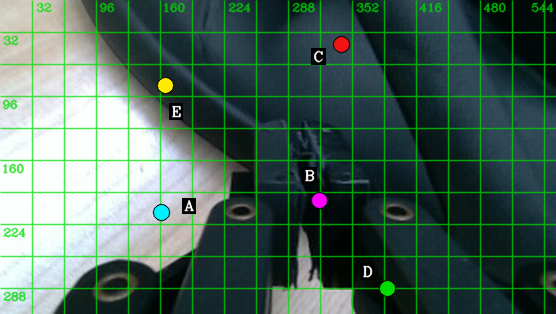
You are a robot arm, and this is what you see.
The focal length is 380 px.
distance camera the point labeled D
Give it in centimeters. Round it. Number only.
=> 6
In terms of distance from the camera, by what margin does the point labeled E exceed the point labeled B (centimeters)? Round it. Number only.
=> 4
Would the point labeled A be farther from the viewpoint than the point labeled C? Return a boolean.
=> false
